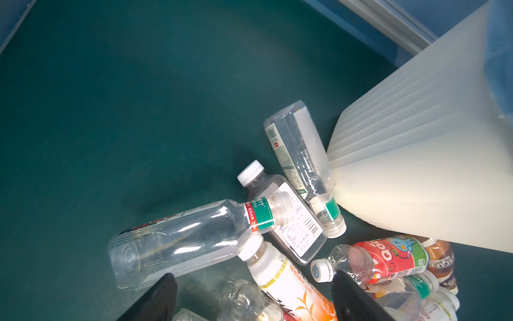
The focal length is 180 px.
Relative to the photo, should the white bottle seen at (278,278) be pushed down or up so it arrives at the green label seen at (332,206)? up
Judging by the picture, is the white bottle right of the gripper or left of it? right
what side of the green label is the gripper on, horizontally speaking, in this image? left
